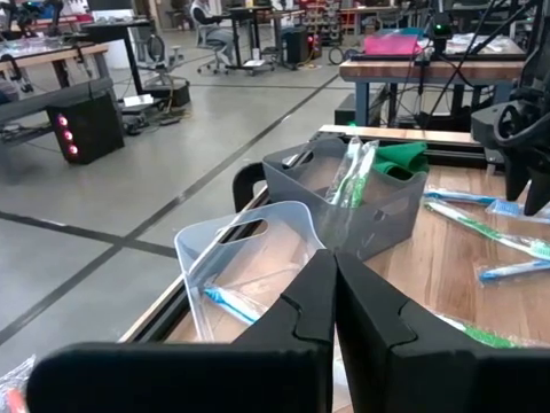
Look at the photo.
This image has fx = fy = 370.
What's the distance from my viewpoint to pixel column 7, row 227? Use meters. 2.4 m.
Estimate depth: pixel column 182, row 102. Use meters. 4.6 m.
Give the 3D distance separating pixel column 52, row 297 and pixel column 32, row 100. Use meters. 1.9 m.
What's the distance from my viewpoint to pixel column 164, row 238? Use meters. 2.1 m.
